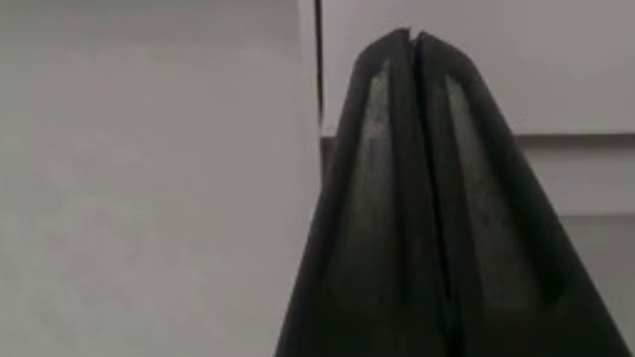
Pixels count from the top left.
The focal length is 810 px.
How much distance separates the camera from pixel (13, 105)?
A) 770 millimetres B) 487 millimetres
A

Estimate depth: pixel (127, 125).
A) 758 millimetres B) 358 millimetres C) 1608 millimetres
A

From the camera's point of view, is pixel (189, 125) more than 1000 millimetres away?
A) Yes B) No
B

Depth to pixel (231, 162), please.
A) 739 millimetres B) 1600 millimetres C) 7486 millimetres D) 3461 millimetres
A

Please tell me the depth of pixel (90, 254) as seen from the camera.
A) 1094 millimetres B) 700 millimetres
B

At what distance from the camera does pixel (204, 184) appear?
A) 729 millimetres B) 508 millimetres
A

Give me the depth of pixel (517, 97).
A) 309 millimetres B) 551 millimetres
B

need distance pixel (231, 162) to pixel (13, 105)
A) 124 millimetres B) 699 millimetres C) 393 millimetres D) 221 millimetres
D

